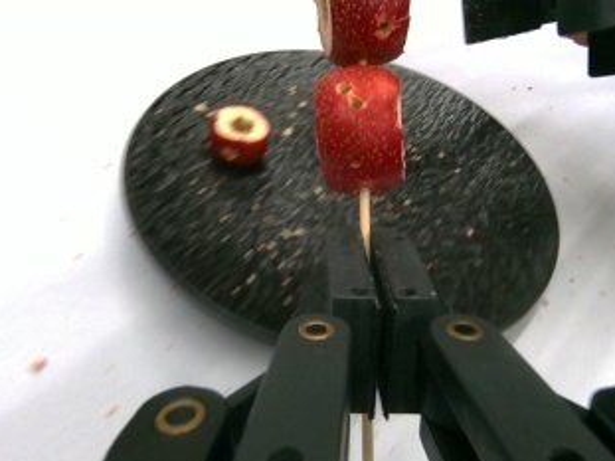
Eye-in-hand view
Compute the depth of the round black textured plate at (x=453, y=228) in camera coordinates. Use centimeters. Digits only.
20.9
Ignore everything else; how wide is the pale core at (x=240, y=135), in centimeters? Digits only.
2.8
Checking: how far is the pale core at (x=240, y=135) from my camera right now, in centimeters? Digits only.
20.3
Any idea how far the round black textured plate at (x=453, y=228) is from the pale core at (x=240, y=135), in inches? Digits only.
4.4
